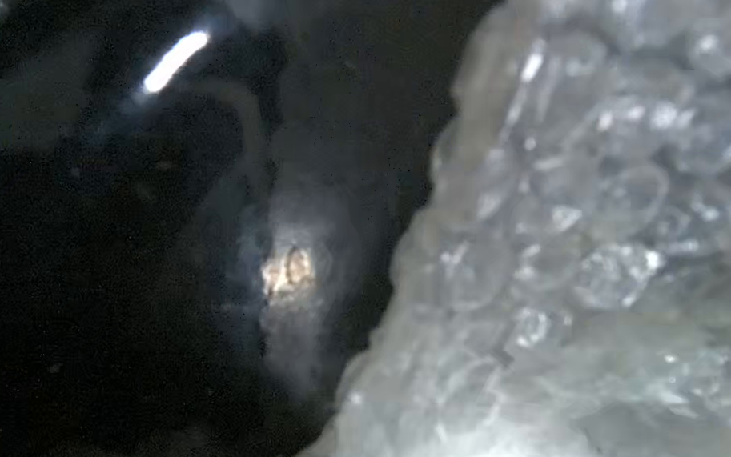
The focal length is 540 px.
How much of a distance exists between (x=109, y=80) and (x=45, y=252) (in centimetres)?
2.0

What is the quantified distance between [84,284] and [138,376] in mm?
14

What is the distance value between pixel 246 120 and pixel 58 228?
0.082ft

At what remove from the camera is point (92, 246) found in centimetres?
6.4

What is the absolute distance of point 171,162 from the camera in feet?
0.22

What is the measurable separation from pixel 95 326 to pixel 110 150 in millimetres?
21

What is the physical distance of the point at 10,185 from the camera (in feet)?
0.19

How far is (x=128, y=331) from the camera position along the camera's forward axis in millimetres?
69

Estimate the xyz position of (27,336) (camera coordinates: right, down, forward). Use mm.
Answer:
(-41, 12, 64)

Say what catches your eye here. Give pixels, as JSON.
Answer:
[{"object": "bubble wrap", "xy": [632, 178]}]

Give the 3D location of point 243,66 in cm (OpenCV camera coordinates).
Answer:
(-1.5, -1.9, 6.6)

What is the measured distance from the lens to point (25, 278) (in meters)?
0.06

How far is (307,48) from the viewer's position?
69mm

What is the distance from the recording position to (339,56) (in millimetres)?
72

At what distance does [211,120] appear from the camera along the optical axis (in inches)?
2.61
